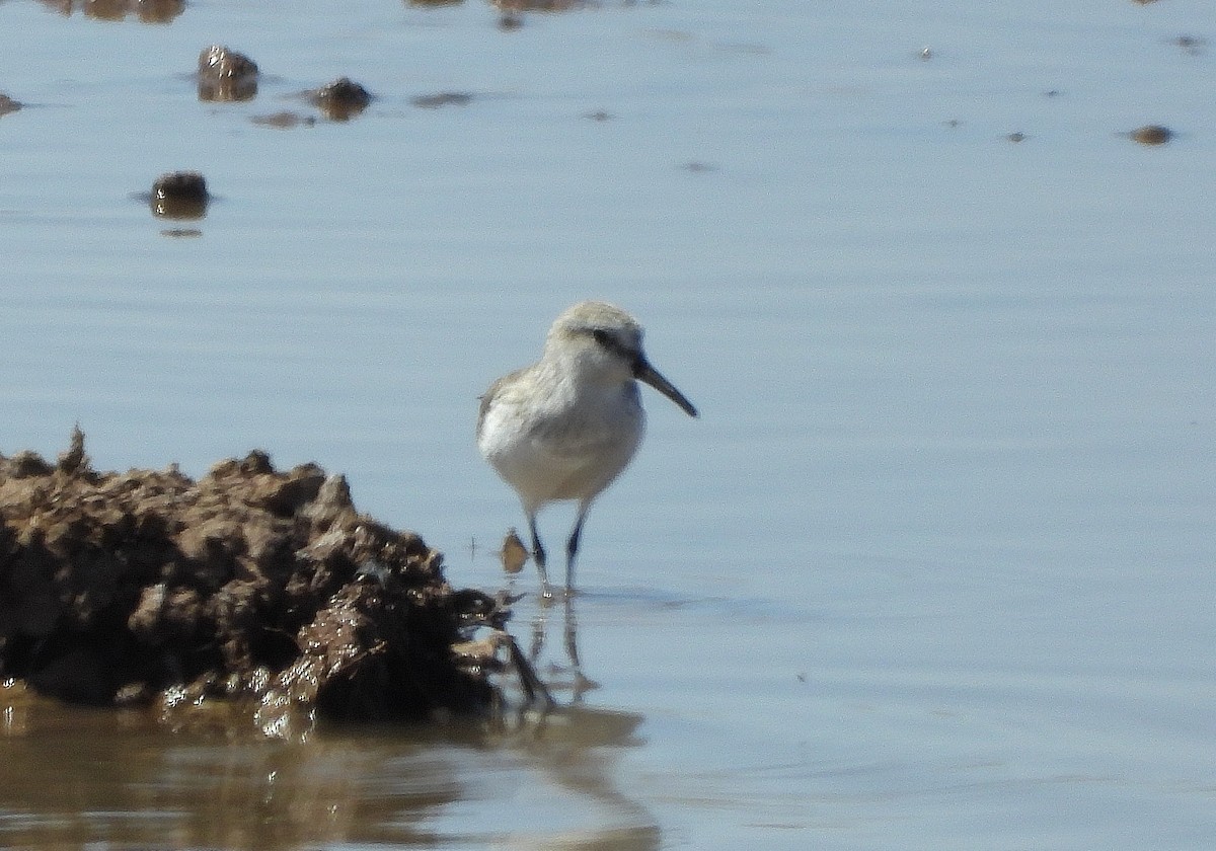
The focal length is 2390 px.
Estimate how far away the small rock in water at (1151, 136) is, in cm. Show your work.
Edge pixels: (1129, 135), (1173, 135)
Physical size ≈ 24.8 cm
Size in pixels = 1173 - 1129 = 44 px
Depth = focal length * physical size / size in pixels = 2390 * 24.8 / 44 = 1347.1 cm
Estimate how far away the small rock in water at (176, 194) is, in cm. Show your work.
Edge pixels: (149, 195), (209, 195)
Physical size ≈ 28.4 cm
Size in pixels = 209 - 149 = 60 px
Depth = focal length * physical size / size in pixels = 2390 * 28.4 / 60 = 1131.3 cm
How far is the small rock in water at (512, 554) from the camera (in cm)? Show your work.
Edge pixels: (512, 528), (512, 574)
Physical size ≈ 14.9 cm
Size in pixels = 574 - 528 = 46 px
Depth = focal length * physical size / size in pixels = 2390 * 14.9 / 46 = 774.2 cm
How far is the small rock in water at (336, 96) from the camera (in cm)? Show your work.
Edge pixels: (308, 97), (372, 98)
Physical size ≈ 38.1 cm
Size in pixels = sqrt((372 - 308)^2 + (98 - 97)^2) = 64 px
Depth = focal length * physical size / size in pixels = 2390 * 38.1 / 64 = 1422.8 cm
